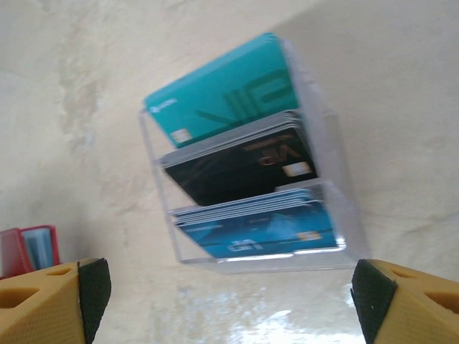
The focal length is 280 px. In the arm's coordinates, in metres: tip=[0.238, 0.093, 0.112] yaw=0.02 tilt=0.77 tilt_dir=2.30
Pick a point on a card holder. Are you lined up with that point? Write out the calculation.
Card holder: at (11, 251)
Spot straight below the gripper: (301, 242)
Gap right in the picture: about -0.254 m
Gap up in the picture: about -0.025 m
Picture right, in the arm's axes = (cos(yaw), sin(yaw)) = (cos(0.02), sin(0.02)) = (1.000, 0.020)
Picture up, in the arm's axes = (-sin(yaw), cos(yaw)) = (-0.020, 1.000)
Move = gap right * picture right + gap up * picture up = -0.254 * (1.000, 0.020) + (-0.025) * (-0.020, 1.000) = (-0.254, -0.030) m
Target = tip + move = (0.238, 0.093) + (-0.254, -0.030) = (-0.016, 0.063) m
Distance to move = sqrt((-0.254)^2 + (-0.030)^2) = 0.256 m
Lined up (within 0.02 m)? 0.256 >= 0.02, so no
